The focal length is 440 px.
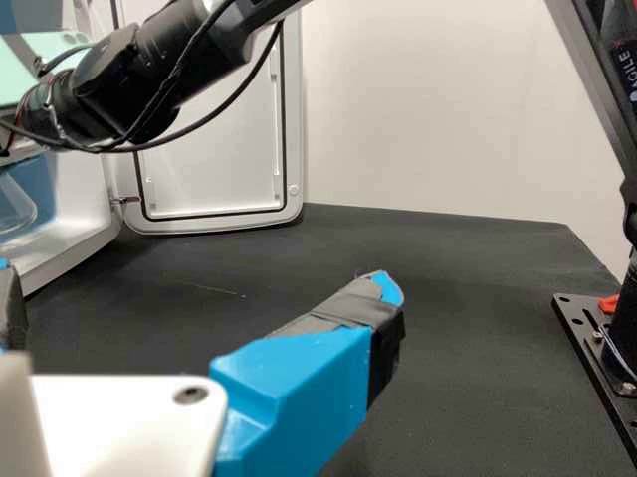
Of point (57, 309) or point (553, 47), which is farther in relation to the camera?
point (553, 47)

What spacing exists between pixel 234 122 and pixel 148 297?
0.930 ft

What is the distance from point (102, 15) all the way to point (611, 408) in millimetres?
681

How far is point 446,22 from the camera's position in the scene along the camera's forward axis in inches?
26.85

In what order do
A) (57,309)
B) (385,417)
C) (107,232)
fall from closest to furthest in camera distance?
(385,417), (57,309), (107,232)

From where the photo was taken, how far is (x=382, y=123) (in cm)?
74.9

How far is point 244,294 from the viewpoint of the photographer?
502 millimetres

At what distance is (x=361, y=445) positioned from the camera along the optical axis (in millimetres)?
308

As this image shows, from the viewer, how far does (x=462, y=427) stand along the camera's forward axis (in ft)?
1.065

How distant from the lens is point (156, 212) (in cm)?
65.6

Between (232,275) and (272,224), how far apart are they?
0.171 metres

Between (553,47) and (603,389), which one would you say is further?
(553,47)

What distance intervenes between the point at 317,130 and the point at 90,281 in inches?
17.03

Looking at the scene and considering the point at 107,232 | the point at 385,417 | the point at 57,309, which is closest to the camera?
the point at 385,417

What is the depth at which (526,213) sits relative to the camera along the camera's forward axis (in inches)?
30.13

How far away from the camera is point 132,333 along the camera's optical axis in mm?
428

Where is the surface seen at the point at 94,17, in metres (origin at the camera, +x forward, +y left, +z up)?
(0.569, 0.279, 0.281)

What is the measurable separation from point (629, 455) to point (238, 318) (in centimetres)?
33.5

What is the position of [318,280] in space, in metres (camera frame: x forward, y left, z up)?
(0.535, -0.002, -0.049)

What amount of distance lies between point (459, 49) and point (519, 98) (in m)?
0.122

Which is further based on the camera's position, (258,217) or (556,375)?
(258,217)

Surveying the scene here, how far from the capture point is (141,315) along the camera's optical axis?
45.9 centimetres

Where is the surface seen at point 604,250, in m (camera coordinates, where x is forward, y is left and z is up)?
(0.766, -0.489, -0.018)
